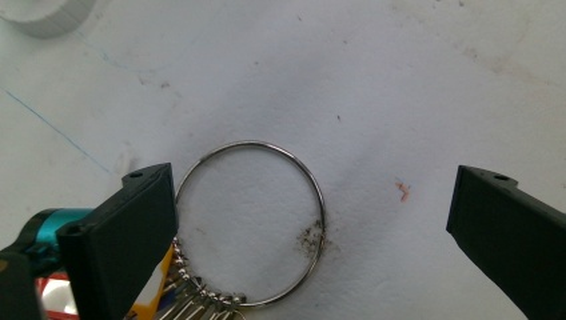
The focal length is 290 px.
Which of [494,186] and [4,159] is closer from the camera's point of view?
[494,186]

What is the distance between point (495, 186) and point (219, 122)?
5.34 inches

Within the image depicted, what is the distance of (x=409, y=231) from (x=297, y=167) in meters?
0.070

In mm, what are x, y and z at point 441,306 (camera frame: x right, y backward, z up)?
(82, -149, -76)

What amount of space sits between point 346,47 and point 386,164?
0.243 ft

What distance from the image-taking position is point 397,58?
0.562 feet

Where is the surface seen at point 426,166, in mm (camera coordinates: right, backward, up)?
(80, -161, -3)

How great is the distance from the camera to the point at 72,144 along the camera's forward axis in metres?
0.171

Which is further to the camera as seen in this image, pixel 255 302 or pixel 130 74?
pixel 130 74

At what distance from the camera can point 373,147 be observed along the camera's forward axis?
0.164 meters

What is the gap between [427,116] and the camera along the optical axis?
165 mm

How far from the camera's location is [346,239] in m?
0.157

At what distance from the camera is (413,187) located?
15.9 cm

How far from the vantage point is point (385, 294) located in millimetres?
151

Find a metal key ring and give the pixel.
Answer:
(258, 222)

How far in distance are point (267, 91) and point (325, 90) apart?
0.111 ft

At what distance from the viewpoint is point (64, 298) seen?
15.5 centimetres

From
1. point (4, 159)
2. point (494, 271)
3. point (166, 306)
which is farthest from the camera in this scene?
point (4, 159)
